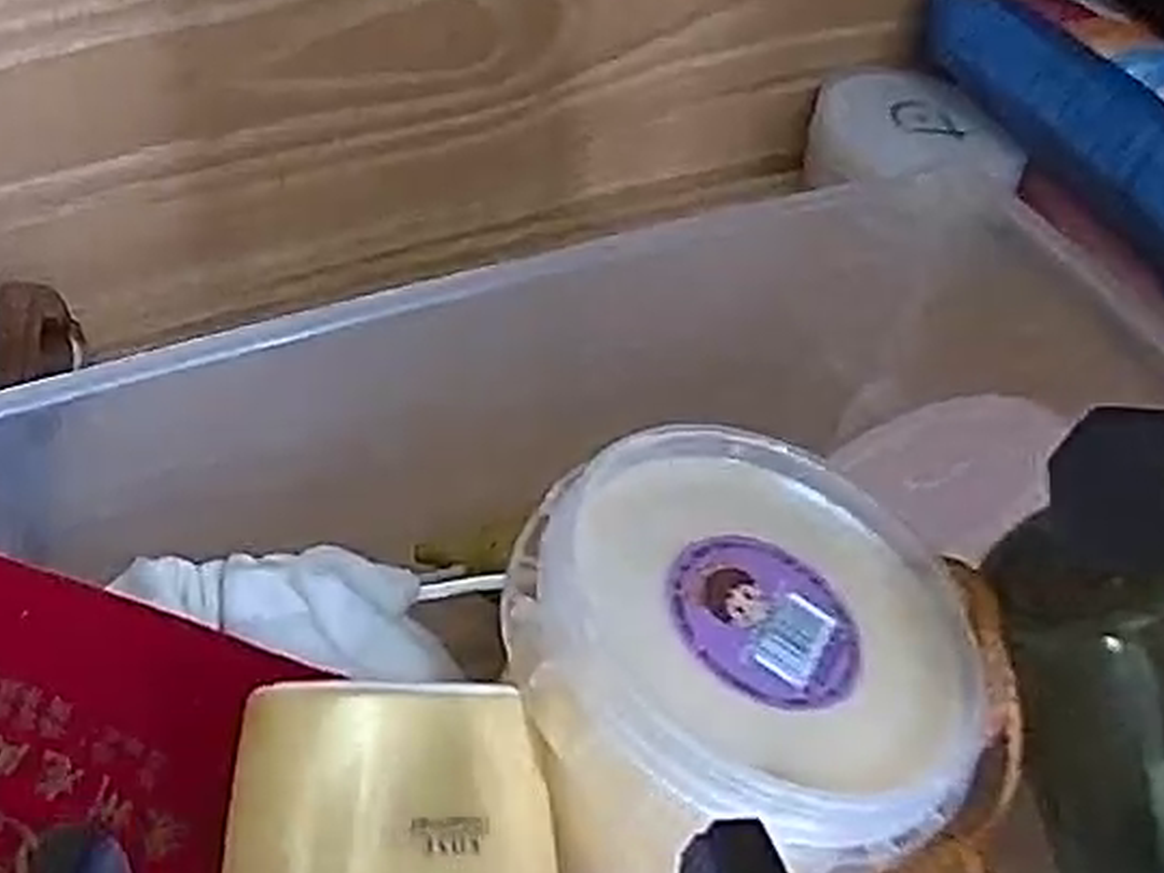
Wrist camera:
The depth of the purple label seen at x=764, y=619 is 17 centimetres.
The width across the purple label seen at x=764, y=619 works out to 3 centimetres.
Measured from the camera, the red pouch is 17 centimetres away.
